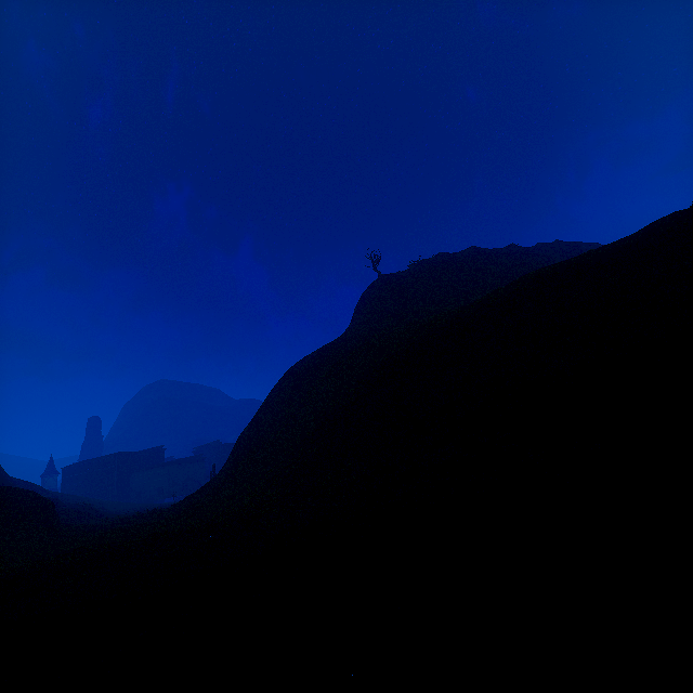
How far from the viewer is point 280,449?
2114 cm

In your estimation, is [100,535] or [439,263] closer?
[100,535]

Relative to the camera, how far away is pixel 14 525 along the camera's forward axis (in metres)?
19.3

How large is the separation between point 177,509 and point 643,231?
1126 inches

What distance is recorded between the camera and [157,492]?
68.2 meters

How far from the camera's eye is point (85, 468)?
73.6 metres

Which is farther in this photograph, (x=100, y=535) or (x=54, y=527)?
(x=54, y=527)

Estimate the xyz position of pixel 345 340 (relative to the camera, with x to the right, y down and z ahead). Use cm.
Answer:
(-5, -52, 3053)

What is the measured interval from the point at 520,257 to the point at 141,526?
40268mm

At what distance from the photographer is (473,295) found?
29.2 metres

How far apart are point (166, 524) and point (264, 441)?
904cm

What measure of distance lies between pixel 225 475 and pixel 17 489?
12419 millimetres

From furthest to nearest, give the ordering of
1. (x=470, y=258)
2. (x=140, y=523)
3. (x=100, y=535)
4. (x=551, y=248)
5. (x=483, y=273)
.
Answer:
(x=551, y=248), (x=470, y=258), (x=483, y=273), (x=140, y=523), (x=100, y=535)

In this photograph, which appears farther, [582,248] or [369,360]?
[582,248]

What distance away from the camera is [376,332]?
89.1 ft

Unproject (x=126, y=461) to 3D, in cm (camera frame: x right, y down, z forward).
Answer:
(-4638, 2427, 7294)

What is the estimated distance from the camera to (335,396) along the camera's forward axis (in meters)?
20.2

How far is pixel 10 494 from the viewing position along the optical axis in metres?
21.2

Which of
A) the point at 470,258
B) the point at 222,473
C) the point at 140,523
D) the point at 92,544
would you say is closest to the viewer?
the point at 92,544

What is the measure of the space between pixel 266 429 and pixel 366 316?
1629 centimetres

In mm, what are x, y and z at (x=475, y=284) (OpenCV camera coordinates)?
(12253, -5896, 32812)

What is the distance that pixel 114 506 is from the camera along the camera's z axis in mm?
54062

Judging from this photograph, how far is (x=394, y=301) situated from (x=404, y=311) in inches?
156
